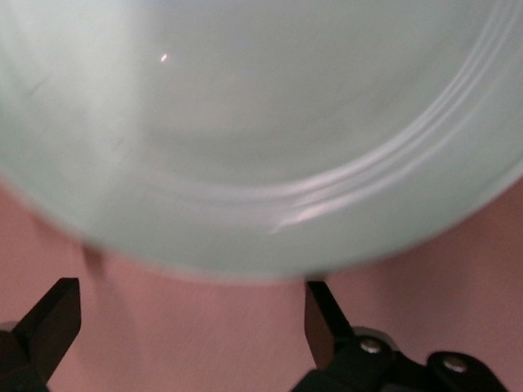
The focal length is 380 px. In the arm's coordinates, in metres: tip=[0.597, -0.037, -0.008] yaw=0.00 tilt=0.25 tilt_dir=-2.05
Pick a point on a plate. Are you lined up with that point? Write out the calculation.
Plate: pixel (214, 95)
Spot straight below the gripper: (193, 303)
Gap right in the picture ~ 0.012 m
Gap up in the picture ~ 0.090 m
Picture right, in the arm's axes = (cos(yaw), sin(yaw)) = (cos(0.00), sin(0.00)) = (1.000, 0.000)
Picture up, in the arm's axes = (-sin(yaw), cos(yaw)) = (0.000, 1.000)
Move = gap right * picture right + gap up * picture up = 0.012 * (1.000, 0.000) + 0.090 * (0.000, 1.000) = (0.012, 0.090) m
Goal = tip + move = (0.597, -0.037) + (0.012, 0.090) = (0.609, 0.053) m
Length of the move = sqrt(0.012**2 + 0.090**2) = 0.091 m
Lined up (within 0.02 m)? 0.091 >= 0.02, so no
